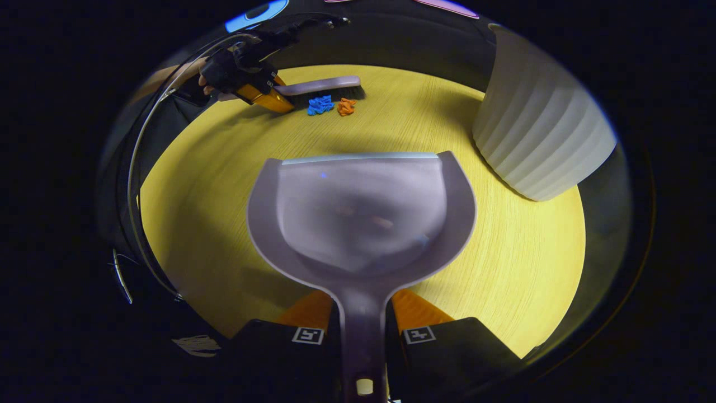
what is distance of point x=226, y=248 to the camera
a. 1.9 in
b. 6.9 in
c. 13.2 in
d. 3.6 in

b

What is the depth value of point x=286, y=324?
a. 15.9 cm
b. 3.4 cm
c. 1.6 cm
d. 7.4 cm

d

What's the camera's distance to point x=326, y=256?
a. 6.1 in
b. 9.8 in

a

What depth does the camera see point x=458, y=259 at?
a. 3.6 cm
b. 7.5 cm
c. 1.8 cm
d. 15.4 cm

d

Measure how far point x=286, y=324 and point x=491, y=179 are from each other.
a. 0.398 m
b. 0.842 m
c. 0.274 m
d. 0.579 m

c

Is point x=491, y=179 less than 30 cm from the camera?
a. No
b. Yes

b

